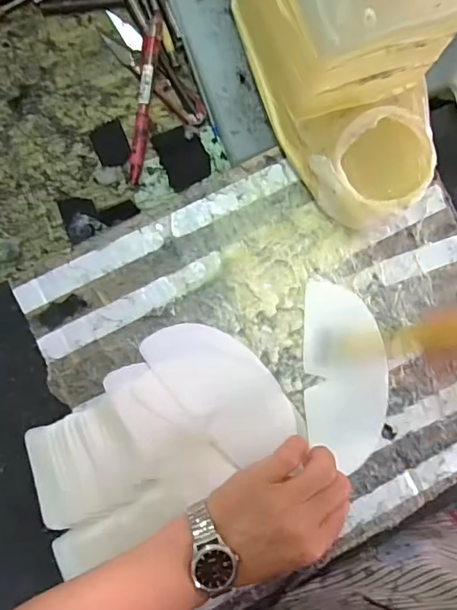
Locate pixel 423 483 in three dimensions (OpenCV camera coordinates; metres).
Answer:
(0.154, 0.141, 0.384)

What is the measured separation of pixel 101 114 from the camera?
0.414 meters

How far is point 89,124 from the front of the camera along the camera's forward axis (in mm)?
412

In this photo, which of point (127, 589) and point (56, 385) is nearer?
point (127, 589)

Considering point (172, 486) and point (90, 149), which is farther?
point (90, 149)

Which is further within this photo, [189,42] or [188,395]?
[189,42]

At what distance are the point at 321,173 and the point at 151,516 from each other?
278 mm

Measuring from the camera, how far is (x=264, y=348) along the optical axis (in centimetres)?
37.6

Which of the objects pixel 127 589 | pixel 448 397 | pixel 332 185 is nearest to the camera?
pixel 127 589

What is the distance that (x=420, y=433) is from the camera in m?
0.383

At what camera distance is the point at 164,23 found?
407 mm

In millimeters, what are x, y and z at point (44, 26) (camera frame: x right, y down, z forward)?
(-157, -238, 413)

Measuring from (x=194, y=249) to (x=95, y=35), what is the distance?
0.694 feet

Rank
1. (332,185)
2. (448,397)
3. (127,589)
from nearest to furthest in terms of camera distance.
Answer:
(127,589) < (332,185) < (448,397)

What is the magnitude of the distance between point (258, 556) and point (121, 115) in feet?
1.164

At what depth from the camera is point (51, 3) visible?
410mm

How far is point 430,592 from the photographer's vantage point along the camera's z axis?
0.325 meters

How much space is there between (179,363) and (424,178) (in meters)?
0.222

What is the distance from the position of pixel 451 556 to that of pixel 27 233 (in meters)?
0.422

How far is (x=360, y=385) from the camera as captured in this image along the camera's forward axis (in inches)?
14.91

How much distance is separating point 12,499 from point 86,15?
0.402 m

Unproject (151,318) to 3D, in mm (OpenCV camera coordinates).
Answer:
(-59, 10, 372)

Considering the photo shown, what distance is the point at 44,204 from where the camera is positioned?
40.7cm
